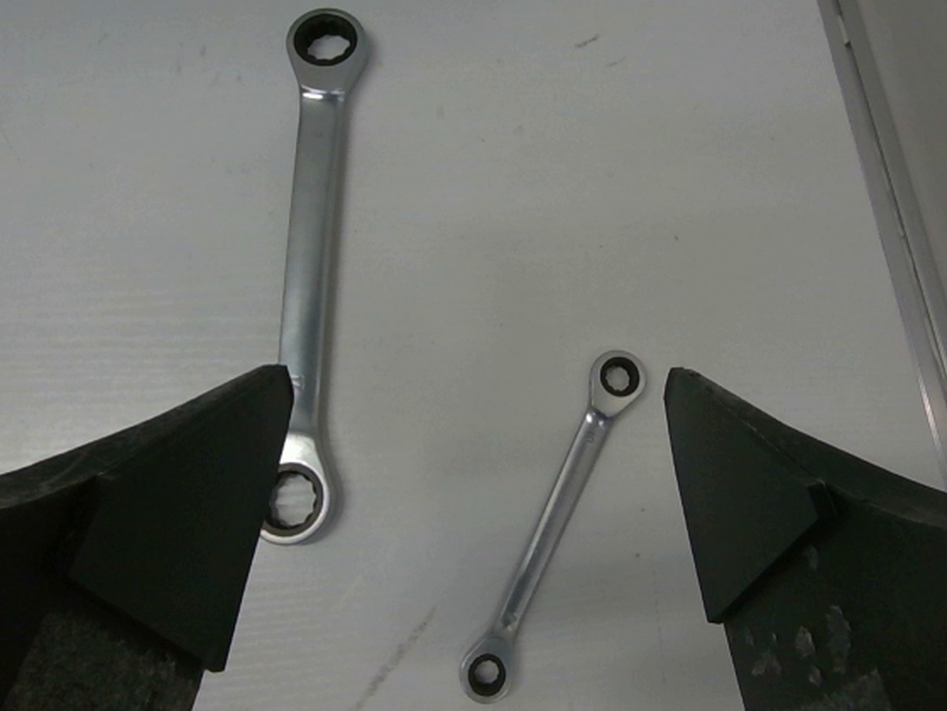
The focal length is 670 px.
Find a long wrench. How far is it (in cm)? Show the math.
Position in the image: (312, 220)
Endpoints: (302, 540), (329, 9)
Size in the image = sqrt((329 - 302)^2 + (540 - 9)^2) = 532 px
Physical size: about 23.0 cm
Depth = focal length * physical size / size in the image = 670 * 23.0 / 532 = 29.0 cm
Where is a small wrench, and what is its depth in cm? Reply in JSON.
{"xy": [553, 534], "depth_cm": 25.3}
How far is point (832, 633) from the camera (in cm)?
7.4
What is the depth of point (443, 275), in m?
0.281
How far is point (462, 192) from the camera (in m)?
0.293
